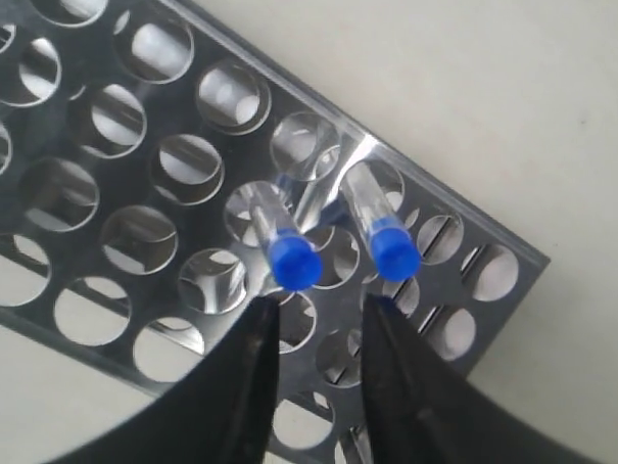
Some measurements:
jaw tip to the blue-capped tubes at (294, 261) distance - 0.018 m.
